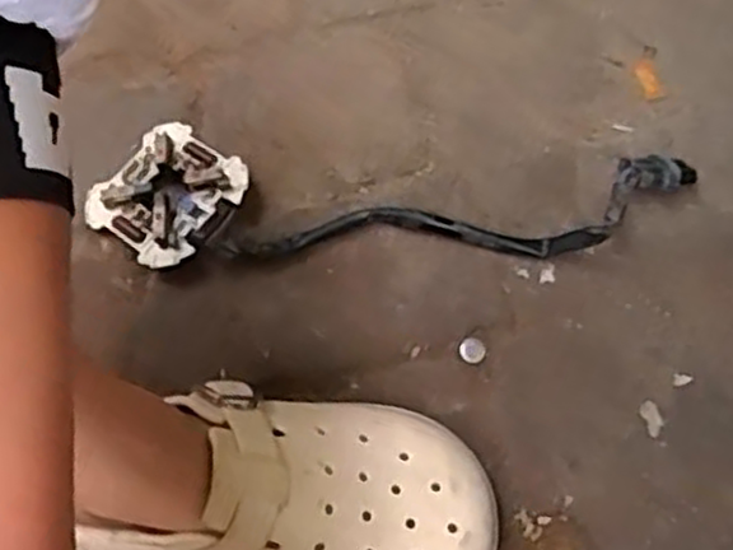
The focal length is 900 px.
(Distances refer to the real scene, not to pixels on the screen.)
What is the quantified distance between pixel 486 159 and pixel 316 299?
14.8cm

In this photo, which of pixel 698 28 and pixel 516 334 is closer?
pixel 516 334

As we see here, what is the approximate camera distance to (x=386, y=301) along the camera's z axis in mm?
555

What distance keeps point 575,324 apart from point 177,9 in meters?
0.35

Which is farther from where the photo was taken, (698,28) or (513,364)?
(698,28)

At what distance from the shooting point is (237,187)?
562 mm

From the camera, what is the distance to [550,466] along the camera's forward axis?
20.62 inches

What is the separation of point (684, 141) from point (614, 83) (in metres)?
0.06

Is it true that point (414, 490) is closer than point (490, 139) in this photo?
Yes

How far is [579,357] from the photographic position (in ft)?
1.80

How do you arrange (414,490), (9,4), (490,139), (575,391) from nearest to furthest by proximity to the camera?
(9,4) → (414,490) → (575,391) → (490,139)

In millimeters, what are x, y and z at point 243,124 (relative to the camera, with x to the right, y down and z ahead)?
(-82, -100, 594)

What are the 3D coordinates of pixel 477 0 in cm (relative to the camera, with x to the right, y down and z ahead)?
(7.8, -19.2, 63.1)

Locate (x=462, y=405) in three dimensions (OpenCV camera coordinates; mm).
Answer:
(57, 78, 536)

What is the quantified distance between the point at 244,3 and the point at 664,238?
328 millimetres

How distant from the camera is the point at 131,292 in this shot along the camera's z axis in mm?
564

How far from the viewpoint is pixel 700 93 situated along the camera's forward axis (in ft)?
1.97

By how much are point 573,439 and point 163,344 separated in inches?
10.02

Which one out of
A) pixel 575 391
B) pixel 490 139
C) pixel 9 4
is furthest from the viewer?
pixel 490 139

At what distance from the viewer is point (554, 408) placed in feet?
1.76

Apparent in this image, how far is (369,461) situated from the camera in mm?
471

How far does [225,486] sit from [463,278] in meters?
0.21

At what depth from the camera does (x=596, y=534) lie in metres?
0.51
